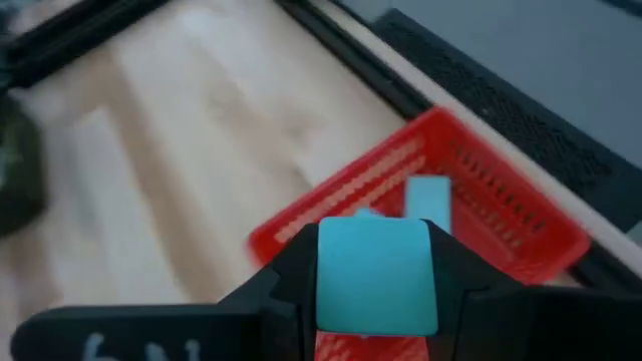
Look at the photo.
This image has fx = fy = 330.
Q1. How much distance separates the camera from the spot at pixel <124, 104>?
(A) 169 mm (B) 78 mm (C) 36 mm (D) 363 mm
A1. D

Q2. Guess how far the light blue block at <376, 286> is from the lens.
(A) 77 mm (B) 147 mm (C) 41 mm (D) 279 mm
A2. A

Q3. ok so the spot at pixel <117, 97> and the spot at pixel <397, 201>, which one is further away from the camera in this shot
(A) the spot at pixel <397, 201> (B) the spot at pixel <117, 97>
A3. B

Q4. camera to the spot at pixel <96, 103> distance pls
(A) 200 mm (B) 374 mm
A4. B

Q5. Using depth, how far is the spot at pixel <299, 16> from the light blue block at <376, 286>?
(A) 355 mm (B) 209 mm (C) 123 mm (D) 72 mm
A5. A

Q6. Estimate the true distance between the spot at pixel <397, 201> and the spot at pixel <117, 97>.
(A) 595 mm (B) 340 mm
A6. B

Q7. The spot at pixel <299, 16> closer than the spot at pixel <389, 161>?
(A) No (B) Yes
A7. A

Q8. What's the camera's distance to the spot at pixel <56, 173>?
(A) 198 mm (B) 337 mm
A8. B

